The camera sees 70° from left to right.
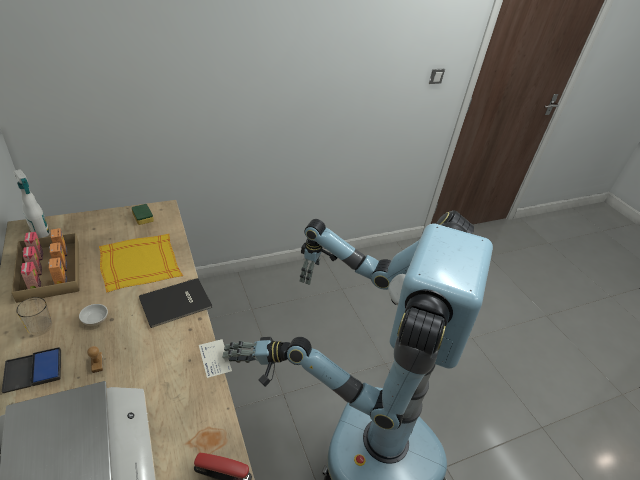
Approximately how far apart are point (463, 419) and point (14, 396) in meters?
1.983

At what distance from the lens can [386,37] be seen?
2.379 metres

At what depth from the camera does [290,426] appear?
87.82 inches

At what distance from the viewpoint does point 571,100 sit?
3211 mm

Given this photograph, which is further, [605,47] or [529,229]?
[529,229]

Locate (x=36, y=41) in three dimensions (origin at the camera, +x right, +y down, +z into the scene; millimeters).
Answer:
(-1126, -788, 1820)

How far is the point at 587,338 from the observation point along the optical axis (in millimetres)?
2880

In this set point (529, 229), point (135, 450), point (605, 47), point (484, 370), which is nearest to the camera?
point (135, 450)

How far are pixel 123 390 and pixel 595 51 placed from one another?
335.5 cm

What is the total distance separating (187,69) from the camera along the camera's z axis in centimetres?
210.4

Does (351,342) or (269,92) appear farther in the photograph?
(351,342)

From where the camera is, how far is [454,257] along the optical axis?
1.293m

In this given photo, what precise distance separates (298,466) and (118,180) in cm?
163.5

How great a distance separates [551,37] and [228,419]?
9.323 feet

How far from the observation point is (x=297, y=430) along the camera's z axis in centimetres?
221.9

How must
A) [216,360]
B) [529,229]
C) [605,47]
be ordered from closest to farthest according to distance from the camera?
[216,360], [605,47], [529,229]

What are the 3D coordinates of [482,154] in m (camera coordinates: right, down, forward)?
(1.140, -0.600, 3.216)

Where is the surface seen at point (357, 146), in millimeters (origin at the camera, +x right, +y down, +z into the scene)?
(225, -562, 2753)

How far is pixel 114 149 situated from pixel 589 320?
9.929ft

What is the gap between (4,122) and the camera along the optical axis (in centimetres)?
195.7

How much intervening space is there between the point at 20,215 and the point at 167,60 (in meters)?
0.952

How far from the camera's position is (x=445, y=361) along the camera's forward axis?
132.0 cm
